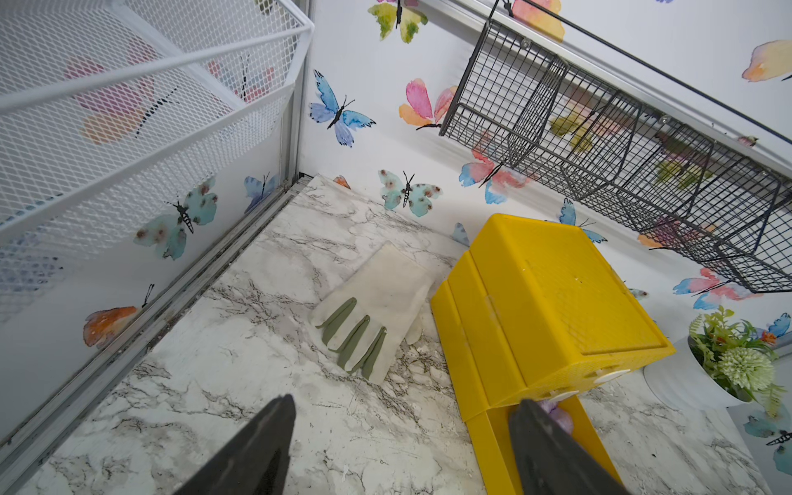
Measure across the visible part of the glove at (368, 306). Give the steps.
True size ~ 13.7 cm
Opposite edges: (341, 285), (404, 335)
Size in the image = sqrt((404 - 341)**2 + (335 - 285)**2) = 80 px
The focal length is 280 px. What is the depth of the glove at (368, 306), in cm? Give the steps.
Distance = focal length * true size / size in the image = 280 * 13.7 / 80 = 48.0 cm
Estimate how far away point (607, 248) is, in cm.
61.6
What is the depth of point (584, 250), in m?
0.411
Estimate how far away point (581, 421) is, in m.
0.432
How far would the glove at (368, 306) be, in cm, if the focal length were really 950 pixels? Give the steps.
Distance = focal length * true size / size in the image = 950 * 13.7 / 80 = 162.7 cm
